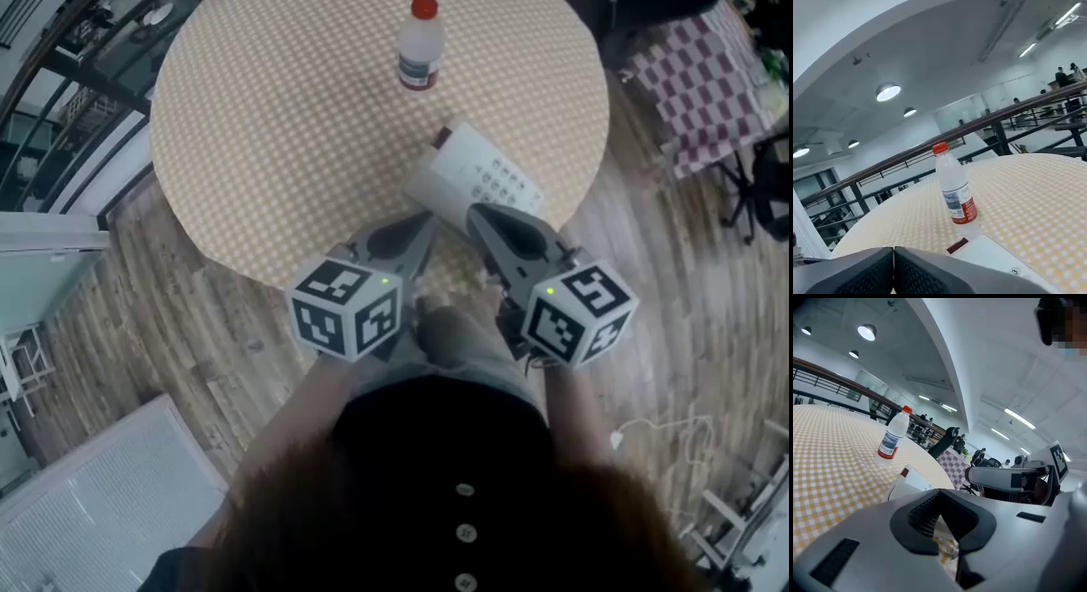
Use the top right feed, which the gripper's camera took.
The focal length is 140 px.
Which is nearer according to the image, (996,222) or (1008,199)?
(996,222)

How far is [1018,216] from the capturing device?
0.329 metres

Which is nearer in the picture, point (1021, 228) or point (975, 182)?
point (1021, 228)

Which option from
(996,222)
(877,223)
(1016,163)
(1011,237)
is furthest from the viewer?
(1016,163)

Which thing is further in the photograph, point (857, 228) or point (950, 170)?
point (857, 228)

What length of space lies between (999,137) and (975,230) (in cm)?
98.6

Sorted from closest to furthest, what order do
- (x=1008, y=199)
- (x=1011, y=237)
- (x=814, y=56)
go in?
(x=1011, y=237), (x=1008, y=199), (x=814, y=56)

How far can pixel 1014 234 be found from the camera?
0.276 meters

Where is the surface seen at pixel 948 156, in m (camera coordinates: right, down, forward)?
(0.019, 0.020, 0.316)

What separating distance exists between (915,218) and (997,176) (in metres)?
0.378

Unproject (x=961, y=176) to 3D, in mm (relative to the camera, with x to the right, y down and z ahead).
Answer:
(48, 62, 313)

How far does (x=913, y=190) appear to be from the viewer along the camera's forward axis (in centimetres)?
83.7

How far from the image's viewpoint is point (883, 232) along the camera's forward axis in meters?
0.444

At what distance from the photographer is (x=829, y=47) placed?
0.979 metres

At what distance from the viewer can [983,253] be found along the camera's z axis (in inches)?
7.40

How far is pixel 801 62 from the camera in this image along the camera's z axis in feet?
3.159

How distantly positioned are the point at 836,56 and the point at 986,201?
168.3 centimetres

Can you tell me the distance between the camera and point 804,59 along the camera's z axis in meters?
0.964

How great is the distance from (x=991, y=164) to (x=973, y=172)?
11.8 cm

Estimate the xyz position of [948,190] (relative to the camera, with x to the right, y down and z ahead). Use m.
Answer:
(0.021, 0.092, 0.311)

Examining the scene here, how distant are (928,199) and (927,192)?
9.4cm

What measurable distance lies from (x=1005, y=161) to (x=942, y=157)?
0.544 meters

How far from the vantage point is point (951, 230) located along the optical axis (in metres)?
0.352
